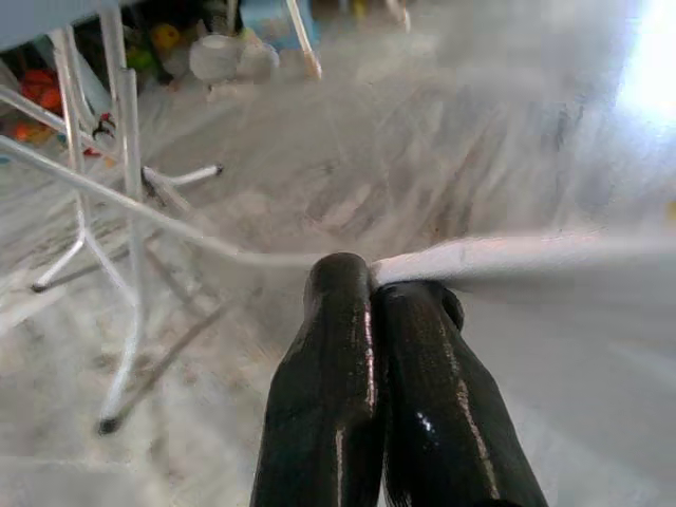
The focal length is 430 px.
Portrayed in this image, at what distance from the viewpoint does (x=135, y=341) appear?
854 millimetres

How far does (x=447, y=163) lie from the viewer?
1.201 metres

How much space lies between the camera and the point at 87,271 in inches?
44.18

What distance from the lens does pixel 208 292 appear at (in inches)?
39.96

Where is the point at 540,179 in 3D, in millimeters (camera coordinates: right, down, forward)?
(514, -190, 1120)

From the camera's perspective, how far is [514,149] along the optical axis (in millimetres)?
1206

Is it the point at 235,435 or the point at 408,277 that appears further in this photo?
the point at 235,435

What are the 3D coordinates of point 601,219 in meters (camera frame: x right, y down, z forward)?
(0.610, -0.077, 1.013)

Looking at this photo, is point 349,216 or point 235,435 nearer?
point 235,435

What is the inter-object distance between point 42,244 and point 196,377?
2.299 ft

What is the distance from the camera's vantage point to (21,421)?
0.895 meters

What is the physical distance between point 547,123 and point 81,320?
136.8cm

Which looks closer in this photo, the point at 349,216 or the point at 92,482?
the point at 92,482

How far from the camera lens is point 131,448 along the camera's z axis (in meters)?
0.824

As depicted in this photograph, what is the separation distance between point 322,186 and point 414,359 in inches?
45.55

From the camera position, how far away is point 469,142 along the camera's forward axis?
49.16 inches

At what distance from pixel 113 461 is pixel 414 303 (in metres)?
0.952
